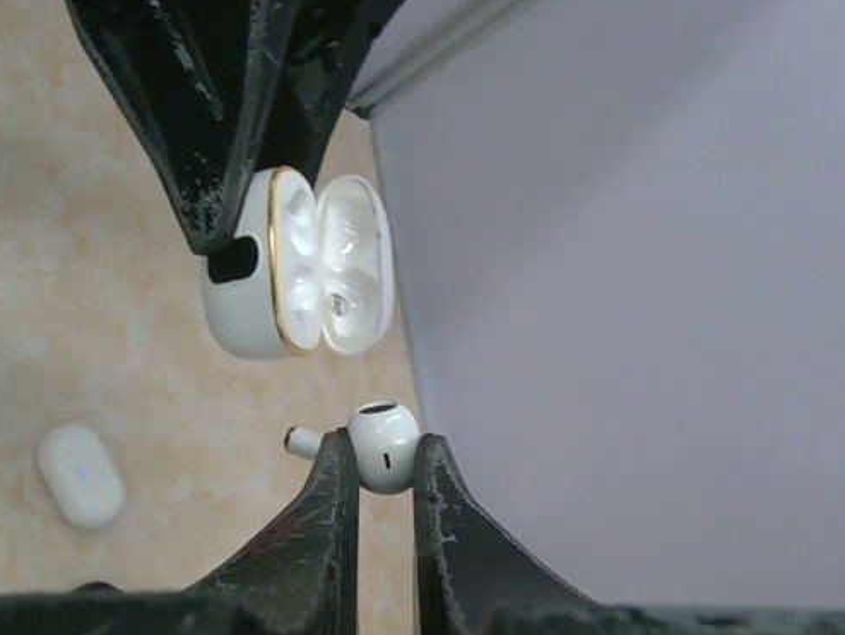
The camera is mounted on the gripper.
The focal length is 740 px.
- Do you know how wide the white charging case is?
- 52 mm
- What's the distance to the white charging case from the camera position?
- 201 mm
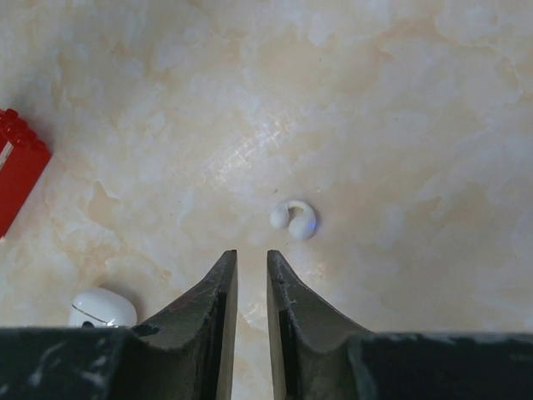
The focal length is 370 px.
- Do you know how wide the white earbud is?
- 20 mm
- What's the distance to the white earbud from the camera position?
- 222 mm
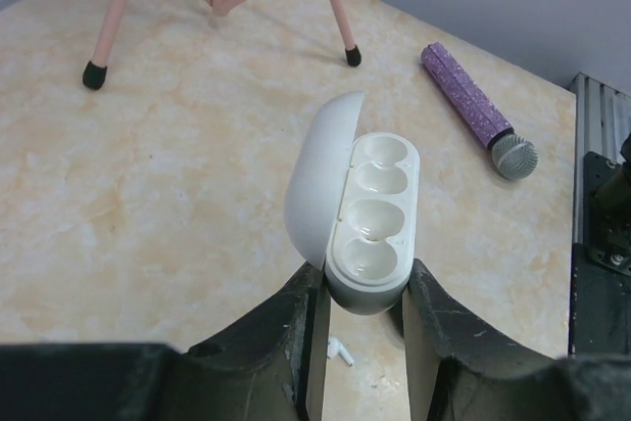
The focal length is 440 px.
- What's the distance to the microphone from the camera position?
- 533 mm
